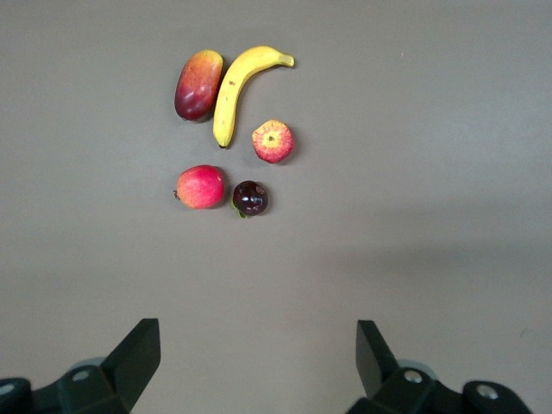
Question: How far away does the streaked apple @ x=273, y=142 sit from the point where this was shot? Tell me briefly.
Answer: Depth: 53.0 cm.

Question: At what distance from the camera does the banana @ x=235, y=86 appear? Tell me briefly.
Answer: It's 55.0 cm away.

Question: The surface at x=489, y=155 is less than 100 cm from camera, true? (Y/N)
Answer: Y

